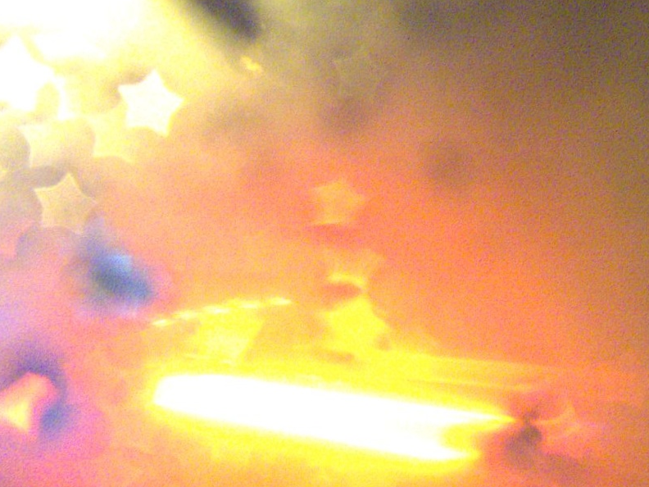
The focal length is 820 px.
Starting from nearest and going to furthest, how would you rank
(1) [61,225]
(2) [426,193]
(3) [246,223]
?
(2) [426,193], (3) [246,223], (1) [61,225]

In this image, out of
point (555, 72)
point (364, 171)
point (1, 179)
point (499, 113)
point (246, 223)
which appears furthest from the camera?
point (1, 179)

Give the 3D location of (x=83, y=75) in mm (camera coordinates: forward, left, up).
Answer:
(12281, 3455, 2379)

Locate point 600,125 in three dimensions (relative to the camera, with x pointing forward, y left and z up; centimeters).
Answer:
(673, -233, 97)

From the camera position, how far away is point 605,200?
22.0 feet

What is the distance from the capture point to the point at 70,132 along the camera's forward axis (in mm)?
13148

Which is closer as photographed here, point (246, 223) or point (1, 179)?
point (246, 223)

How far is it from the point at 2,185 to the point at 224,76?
6.85 meters

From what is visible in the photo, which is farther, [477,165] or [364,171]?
[364,171]

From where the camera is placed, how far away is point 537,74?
7141 mm

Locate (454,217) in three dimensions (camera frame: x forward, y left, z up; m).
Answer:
(7.88, -1.28, 0.24)

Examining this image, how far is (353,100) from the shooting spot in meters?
8.78

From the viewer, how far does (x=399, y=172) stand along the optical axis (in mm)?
8433

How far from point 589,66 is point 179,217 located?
20.6 feet

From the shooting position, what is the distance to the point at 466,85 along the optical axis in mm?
7677

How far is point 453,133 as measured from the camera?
25.8ft

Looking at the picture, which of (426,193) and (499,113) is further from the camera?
(426,193)

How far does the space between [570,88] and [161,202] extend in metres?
6.47

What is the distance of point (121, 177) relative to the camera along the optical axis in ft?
40.5

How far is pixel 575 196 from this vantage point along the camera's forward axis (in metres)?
6.93

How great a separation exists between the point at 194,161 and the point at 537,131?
519 cm

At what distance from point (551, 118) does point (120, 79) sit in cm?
688

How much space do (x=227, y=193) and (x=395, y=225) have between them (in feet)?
9.26
